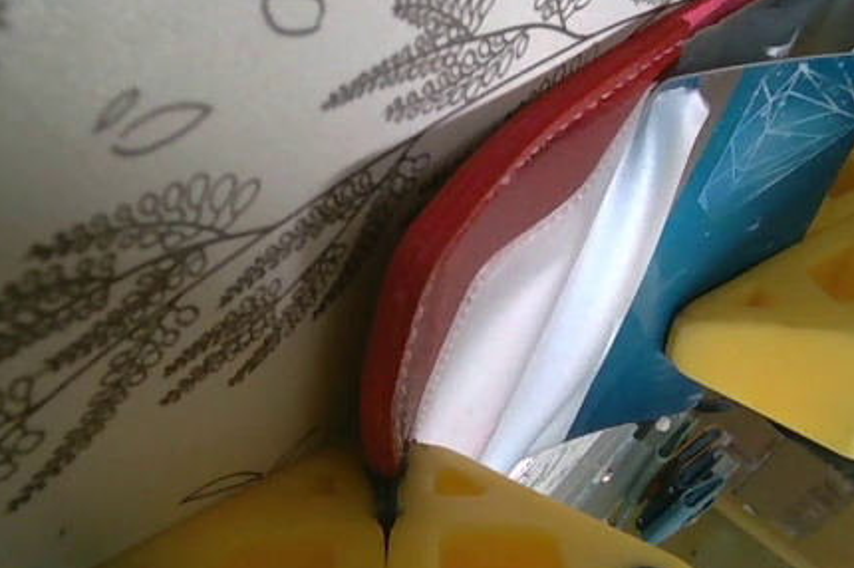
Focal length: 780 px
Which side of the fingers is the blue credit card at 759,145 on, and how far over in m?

0.056 to the right

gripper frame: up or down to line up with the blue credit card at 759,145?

up

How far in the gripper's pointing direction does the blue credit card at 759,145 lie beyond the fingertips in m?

0.037

